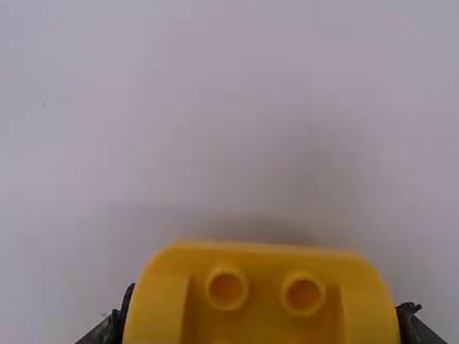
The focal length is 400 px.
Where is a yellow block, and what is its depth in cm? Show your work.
Position in the image: (250, 338)
Endpoints: (124, 336), (398, 336)
Size in pixels = 398 - 124 = 274 px
Actual size ≈ 5.3 cm
Depth = focal length * actual size / size in pixels = 400 * 5.3 / 274 = 7.7 cm
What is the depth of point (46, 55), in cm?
12.2
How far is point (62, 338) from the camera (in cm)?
12.6
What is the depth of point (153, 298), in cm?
7.9
